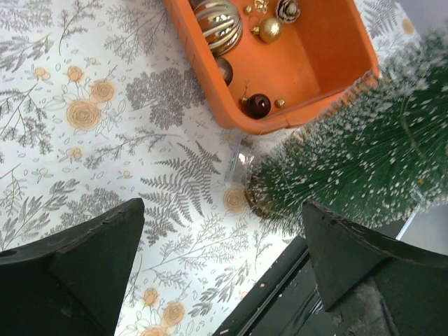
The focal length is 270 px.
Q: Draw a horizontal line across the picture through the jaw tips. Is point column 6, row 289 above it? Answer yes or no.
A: No.
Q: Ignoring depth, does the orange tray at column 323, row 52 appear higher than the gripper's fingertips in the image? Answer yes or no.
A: Yes.
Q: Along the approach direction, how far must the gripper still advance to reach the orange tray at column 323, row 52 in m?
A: About 0.377 m.
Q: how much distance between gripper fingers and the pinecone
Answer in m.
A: 0.437 m, roughly.
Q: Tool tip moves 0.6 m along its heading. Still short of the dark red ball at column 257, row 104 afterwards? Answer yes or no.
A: no
